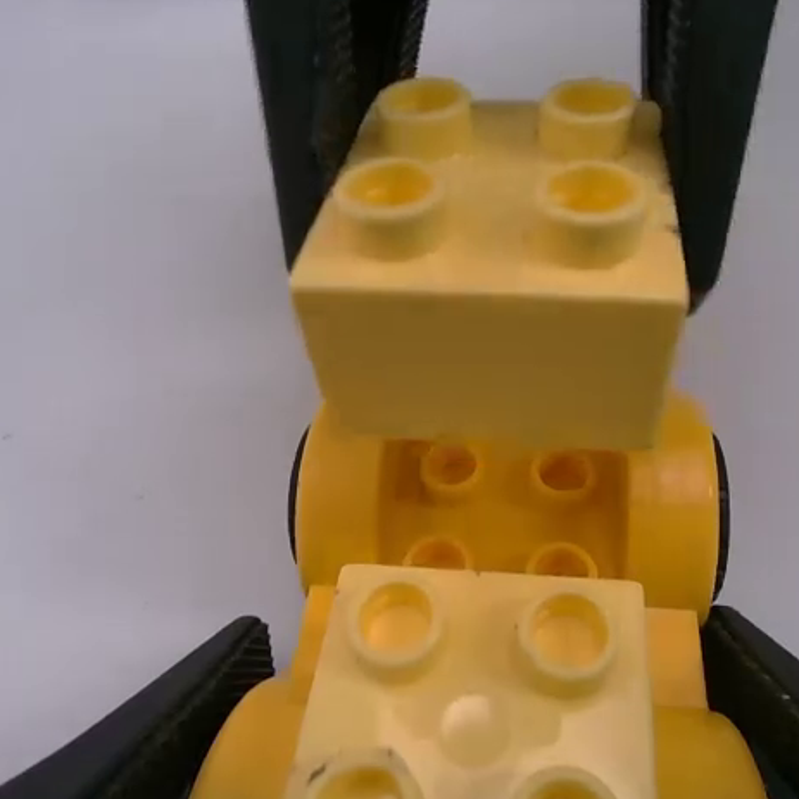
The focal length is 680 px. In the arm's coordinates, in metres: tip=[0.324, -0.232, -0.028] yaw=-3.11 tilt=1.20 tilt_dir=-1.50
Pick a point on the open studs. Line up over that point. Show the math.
Open studs: pixel (508, 511)
Spot straight below the gripper: (482, 649)
Gap right in the image ~ 0.005 m
Gap up in the image ~ 0.011 m
Image right, in the arm's axes = (cos(yaw), sin(yaw)) = (cos(-3.11), sin(-3.11)) = (-1.000, -0.032)
Image up, in the arm's axes = (-sin(yaw), cos(yaw)) = (0.032, -1.000)
Move = gap right * image right + gap up * image up = 0.005 * (-1.000, -0.032) + 0.011 * (0.032, -1.000) = (-0.005, -0.011) m
Target = tip + move = (0.324, -0.232) + (-0.005, -0.011) = (0.319, -0.243) m
Length of the move = sqrt((-0.005)**2 + (-0.011)**2) = 0.012 m
Lined up already (within 0.02 m)? 0.012 < 0.02, so yes
